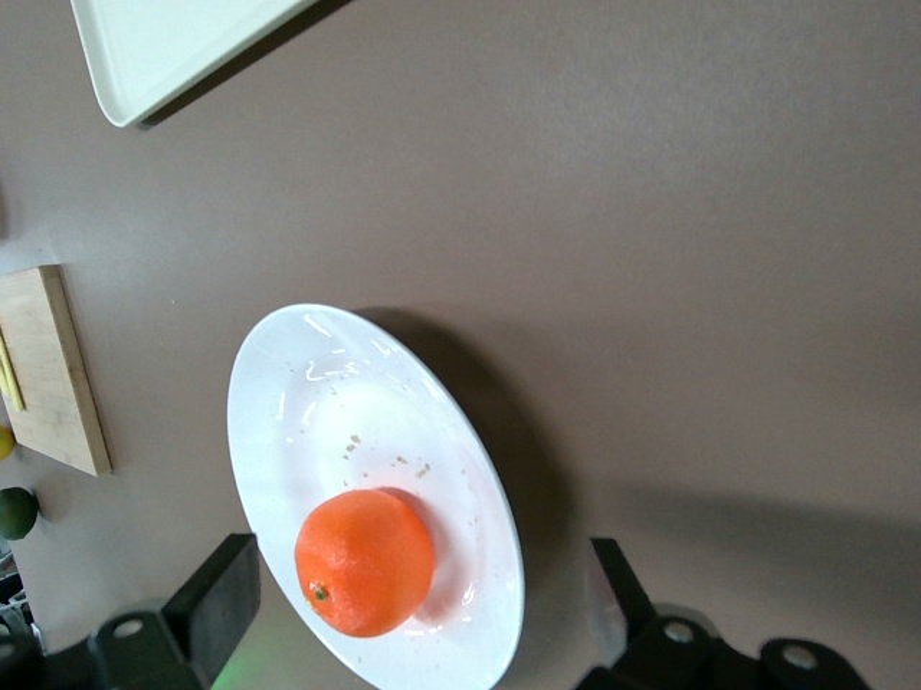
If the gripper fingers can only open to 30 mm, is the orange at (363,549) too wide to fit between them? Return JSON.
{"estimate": true}
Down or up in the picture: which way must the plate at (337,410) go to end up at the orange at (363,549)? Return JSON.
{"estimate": "down"}
